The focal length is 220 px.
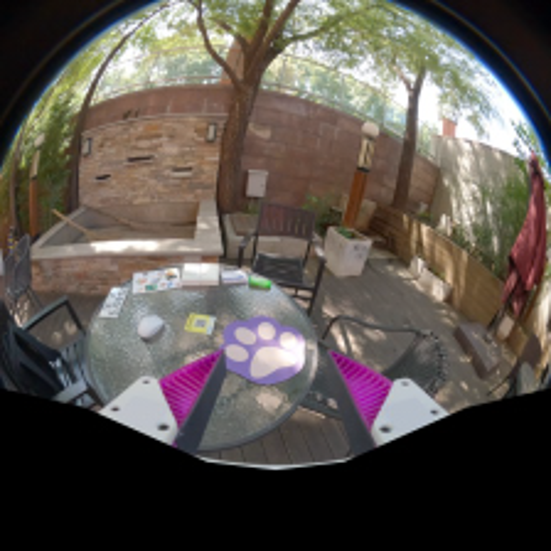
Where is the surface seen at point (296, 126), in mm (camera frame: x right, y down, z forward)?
(356, -2580, 3091)

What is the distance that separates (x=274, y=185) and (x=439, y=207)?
5.00m

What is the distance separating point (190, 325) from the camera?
0.64 meters

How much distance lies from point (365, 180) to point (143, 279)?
9.530 ft

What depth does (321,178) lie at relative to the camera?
3780mm

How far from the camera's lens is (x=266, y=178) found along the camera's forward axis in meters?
3.36

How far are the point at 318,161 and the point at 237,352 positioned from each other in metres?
3.91

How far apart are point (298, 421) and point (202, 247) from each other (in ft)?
4.79

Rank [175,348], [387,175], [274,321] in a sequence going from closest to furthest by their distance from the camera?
[175,348]
[274,321]
[387,175]

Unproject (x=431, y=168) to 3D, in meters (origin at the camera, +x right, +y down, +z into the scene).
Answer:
(4.445, -3.033, 4.301)

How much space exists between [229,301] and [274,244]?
209.9 centimetres

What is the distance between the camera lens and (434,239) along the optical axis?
285.3 centimetres

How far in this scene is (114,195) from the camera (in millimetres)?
2579

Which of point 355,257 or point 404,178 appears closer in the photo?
point 355,257

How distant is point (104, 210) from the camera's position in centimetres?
260.7

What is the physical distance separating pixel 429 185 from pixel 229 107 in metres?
5.53

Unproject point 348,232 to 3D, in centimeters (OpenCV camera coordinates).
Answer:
(96.4, -56.6, 273.4)

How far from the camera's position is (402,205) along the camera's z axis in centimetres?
368.3

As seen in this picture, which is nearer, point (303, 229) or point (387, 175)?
point (303, 229)

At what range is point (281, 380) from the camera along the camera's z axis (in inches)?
20.62

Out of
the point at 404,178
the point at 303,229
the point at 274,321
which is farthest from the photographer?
the point at 404,178

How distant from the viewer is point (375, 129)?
2.17m

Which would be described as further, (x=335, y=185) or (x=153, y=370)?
(x=335, y=185)
